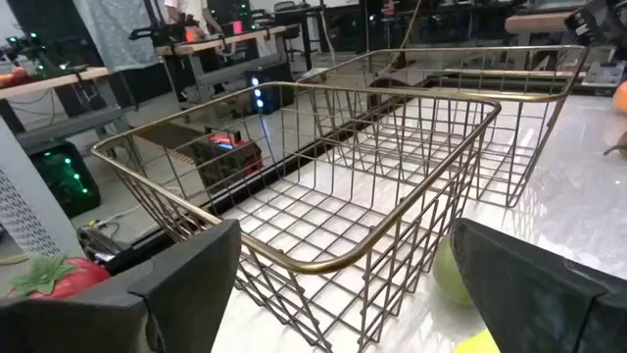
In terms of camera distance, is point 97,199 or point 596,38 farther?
point 97,199

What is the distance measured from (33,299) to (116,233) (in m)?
2.25

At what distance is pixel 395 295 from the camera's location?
234 mm

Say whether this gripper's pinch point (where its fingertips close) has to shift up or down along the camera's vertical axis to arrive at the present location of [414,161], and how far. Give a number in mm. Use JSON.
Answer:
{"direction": "up", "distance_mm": 45}

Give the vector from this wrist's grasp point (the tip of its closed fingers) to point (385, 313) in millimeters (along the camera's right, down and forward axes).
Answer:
(36, 71, 103)

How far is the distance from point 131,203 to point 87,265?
2.29 metres

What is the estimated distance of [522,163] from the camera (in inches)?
15.59

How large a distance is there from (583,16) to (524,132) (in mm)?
185

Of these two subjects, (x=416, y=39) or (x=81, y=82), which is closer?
(x=81, y=82)

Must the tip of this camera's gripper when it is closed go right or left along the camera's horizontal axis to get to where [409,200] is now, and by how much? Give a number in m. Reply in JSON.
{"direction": "right", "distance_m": 0.032}

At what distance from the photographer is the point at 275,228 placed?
0.35m

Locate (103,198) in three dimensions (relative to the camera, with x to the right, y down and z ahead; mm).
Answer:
(-1599, 141, 2358)

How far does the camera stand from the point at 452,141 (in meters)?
0.48

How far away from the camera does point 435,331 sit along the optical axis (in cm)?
21.9

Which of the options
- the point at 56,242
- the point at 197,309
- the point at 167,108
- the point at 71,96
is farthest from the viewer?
the point at 167,108

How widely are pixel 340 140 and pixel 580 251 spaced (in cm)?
34.9

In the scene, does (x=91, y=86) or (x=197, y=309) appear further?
(x=91, y=86)

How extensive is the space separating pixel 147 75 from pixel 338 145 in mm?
4808

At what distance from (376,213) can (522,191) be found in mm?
162

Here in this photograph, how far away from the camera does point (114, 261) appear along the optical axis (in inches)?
12.13

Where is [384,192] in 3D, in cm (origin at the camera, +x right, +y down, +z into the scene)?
(8.1, 1.5, 38.0)

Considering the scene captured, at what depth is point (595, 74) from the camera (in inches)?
23.65

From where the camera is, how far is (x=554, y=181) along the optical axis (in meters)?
0.35

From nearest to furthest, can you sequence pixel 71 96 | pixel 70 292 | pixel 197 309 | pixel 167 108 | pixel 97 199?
pixel 197 309 < pixel 70 292 < pixel 97 199 < pixel 71 96 < pixel 167 108

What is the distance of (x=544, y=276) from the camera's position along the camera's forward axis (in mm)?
68

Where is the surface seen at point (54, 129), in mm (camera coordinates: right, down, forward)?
(-1865, -354, 2231)

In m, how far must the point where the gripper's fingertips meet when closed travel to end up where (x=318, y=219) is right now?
0.24
